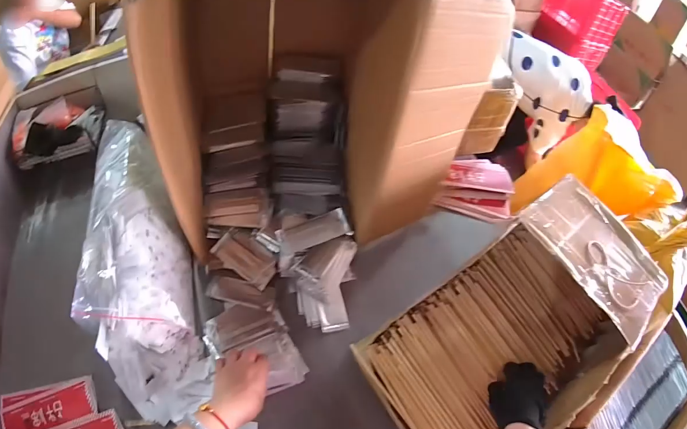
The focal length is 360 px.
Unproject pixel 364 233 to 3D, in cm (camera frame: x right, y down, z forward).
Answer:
(3.7, 3.2, 60.8)

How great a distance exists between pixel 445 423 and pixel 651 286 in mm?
418

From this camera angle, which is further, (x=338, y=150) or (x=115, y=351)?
(x=338, y=150)

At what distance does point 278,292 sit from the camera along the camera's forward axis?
0.594 meters

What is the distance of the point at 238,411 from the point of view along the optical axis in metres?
0.388

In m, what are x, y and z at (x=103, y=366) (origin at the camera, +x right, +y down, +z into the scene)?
(-0.404, 0.245, 0.451)

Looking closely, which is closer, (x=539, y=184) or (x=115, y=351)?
(x=115, y=351)

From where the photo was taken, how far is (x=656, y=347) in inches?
23.67

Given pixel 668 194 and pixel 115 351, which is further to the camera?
pixel 668 194

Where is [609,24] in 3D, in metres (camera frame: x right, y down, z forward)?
(1.640, -1.225, 1.511)

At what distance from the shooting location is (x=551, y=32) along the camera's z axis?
5.414ft

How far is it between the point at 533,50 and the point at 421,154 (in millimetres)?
1033

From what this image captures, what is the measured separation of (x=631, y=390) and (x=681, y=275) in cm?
30.8

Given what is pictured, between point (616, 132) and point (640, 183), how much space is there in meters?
0.140

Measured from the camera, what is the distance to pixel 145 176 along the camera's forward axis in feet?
1.715

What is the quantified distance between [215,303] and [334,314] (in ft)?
0.678

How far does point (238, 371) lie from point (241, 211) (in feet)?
0.980

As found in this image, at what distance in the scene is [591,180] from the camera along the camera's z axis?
2.173 ft

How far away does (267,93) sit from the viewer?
67.0cm

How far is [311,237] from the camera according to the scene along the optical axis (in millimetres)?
621

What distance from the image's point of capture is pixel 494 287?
58.8cm
